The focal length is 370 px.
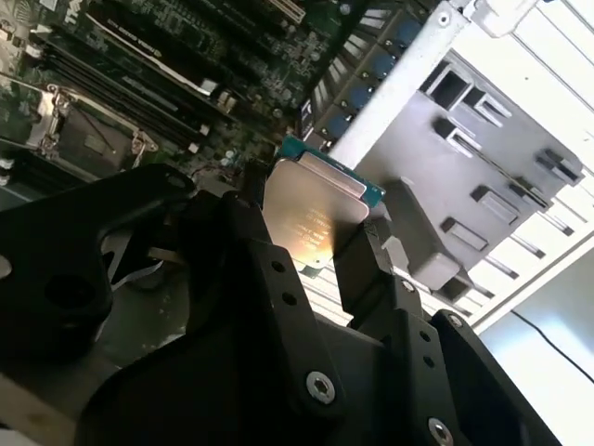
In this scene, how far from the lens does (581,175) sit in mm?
359

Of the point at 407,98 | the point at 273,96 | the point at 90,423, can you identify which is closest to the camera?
the point at 90,423

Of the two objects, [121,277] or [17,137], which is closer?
[121,277]

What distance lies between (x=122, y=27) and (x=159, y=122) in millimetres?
105

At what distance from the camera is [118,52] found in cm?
30.8

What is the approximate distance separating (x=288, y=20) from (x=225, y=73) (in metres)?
0.069

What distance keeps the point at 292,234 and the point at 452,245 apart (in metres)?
0.334

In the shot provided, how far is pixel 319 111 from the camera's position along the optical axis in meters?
0.247

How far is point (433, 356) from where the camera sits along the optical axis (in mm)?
85

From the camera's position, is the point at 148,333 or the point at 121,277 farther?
the point at 148,333

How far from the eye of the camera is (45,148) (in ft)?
1.138

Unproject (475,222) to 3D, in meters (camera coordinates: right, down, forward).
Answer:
(0.202, 0.000, 0.412)

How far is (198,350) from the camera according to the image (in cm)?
6.9

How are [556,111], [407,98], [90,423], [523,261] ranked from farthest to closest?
[523,261] > [556,111] > [407,98] > [90,423]

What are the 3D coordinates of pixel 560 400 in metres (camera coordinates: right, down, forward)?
(0.443, 0.300, 0.610)

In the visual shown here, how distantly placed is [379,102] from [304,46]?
15.5 centimetres

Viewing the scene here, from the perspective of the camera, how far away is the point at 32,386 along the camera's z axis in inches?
2.10

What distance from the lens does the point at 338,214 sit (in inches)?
5.70

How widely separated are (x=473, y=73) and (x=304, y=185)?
287 millimetres

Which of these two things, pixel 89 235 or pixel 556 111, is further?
pixel 556 111

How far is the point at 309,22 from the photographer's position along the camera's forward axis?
295 mm

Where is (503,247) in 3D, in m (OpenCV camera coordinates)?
(0.251, 0.031, 0.441)

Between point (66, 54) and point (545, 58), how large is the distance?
0.426 meters
